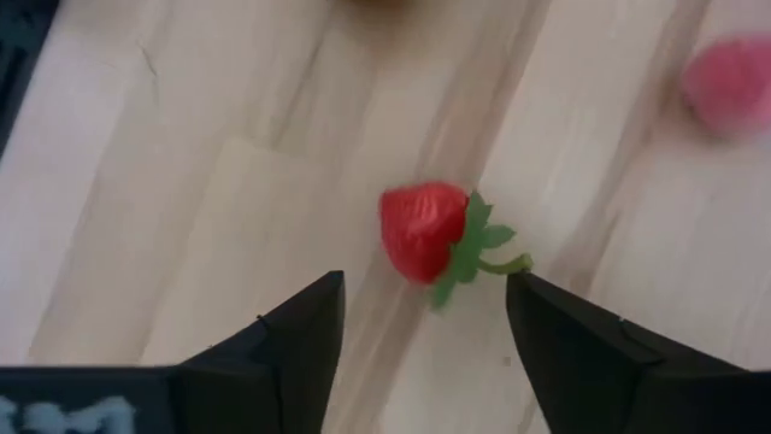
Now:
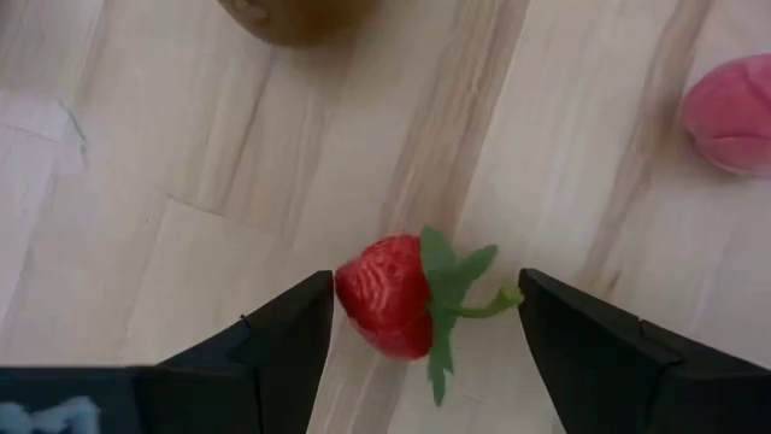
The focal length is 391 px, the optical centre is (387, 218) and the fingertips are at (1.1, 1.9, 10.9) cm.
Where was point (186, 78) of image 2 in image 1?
[253, 23]
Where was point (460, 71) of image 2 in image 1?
[498, 33]
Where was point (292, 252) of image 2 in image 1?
[337, 188]
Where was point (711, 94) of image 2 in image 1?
[709, 65]
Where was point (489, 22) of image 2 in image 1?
out of view
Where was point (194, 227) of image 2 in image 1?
[250, 161]
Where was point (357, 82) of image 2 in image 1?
[403, 41]
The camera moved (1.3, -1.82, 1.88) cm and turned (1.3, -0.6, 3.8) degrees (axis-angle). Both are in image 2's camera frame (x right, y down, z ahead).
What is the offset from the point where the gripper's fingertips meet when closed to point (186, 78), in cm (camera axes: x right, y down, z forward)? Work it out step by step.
Same point in image 1: (253, 23)
Lens distortion: small
Corrected for the turn = (253, 23) rotated by (-1.3, 0.6, -3.8) degrees = (247, 44)
Parallax in x = 247 - 186 = 61 px
Pixels from centre = 247 - 387 = -140 px
Depth = (focal length · move right - pixels from centre · move ahead) / parallax = (391 · 1.3 - (-140) · 1.88) / 61 = (508.3 - (-263.2)) / 61 = 771.5 / 61 = 12.6 cm
Right of the camera ≈ -6.6 cm
Down from the camera ≈ -4.6 cm
From the fingertips = (right, down, depth) - fingertips = (-6.6, -4.6, 12.6) - (1.1, 1.9, 10.9) = (-7.7, -6.5, 1.7) cm
Would the fingertips close on that exact spot? no
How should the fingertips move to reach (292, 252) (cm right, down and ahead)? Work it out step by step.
Same point in image 1: (337, 188)
Lens distortion: small
Corrected for the turn = (337, 188) rotated by (-1.3, 0.6, -3.8) degrees = (340, 200)
Parallax in y = 200 - 252 = -52 px
Pixels from centre = 200 - 218 = -18 px
Depth = (focal length · move down - pixels from centre · move ahead) / parallax = (391 · (-1.82) - (-18) · 1.88) / (-52) = (-711.62 - (-33.84)) / (-52) = -677.78 / (-52) = 13.0 cm
Right of the camera = (x - centre x) · depth / focal length = (292 - 387) · 13.0 / 391 = -3.2 cm
Down from the camera = (y - centre y) · depth / focal length = (252 - 218) · 13.0 / 391 = 1.1 cm
From the fingertips = (right, down, depth) - fingertips = (-3.2, 1.1, 13.0) - (1.1, 1.9, 10.9) = (-4.3, -0.8, 2.1) cm
Would the fingertips close on that exact spot? no
